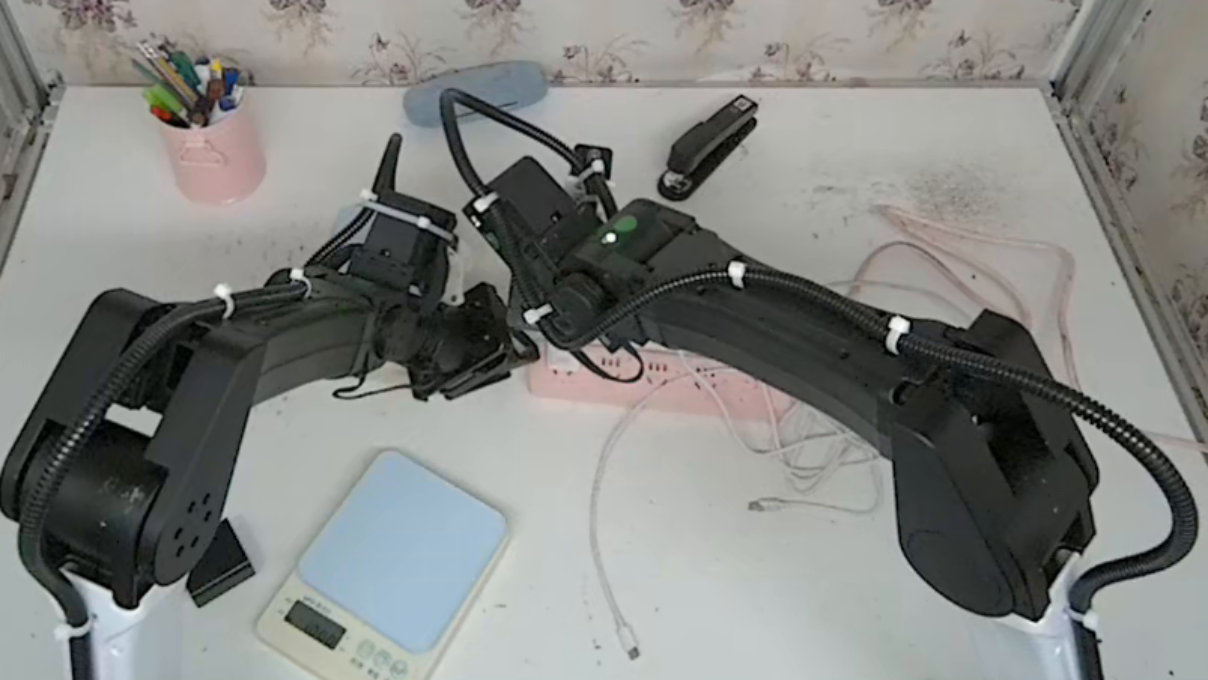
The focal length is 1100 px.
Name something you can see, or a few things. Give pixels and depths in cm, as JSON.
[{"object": "blue cream kitchen scale", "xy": [372, 607], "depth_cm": 83.5}, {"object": "pink metal pen bucket", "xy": [223, 160], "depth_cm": 105.2}, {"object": "black stapler", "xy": [712, 140], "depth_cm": 112.4}]
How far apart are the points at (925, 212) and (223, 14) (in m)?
0.764
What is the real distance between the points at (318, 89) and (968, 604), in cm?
89.0
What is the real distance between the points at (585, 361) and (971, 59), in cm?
72.8
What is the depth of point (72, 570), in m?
0.552
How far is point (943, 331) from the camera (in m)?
0.552
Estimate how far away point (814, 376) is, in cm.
56.2
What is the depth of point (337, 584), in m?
0.856
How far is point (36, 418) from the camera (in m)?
0.539
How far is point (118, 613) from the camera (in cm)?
54.2
